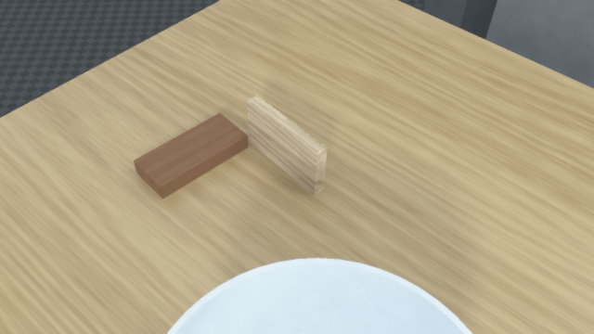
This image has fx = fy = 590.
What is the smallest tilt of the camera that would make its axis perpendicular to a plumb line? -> 47 degrees
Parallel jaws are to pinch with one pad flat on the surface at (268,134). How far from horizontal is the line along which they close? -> 0 degrees
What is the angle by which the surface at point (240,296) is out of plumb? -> 4 degrees
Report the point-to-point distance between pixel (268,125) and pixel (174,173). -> 7.4 centimetres
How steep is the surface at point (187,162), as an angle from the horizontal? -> 1 degree
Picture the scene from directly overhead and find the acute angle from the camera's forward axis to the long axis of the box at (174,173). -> 46 degrees
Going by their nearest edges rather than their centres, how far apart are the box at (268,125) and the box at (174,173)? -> 0.4 centimetres
